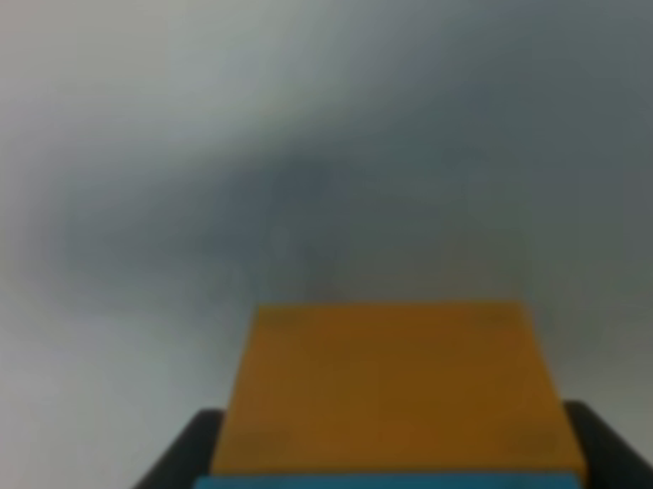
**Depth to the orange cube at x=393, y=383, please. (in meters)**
Approximately 0.110 metres.

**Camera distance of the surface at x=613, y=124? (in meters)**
Approximately 0.133 metres.

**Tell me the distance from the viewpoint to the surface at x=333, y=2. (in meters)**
Approximately 0.131 metres.

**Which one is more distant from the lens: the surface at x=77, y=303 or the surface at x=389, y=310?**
The surface at x=77, y=303.

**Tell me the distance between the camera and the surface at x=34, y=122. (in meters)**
Approximately 0.141 metres.

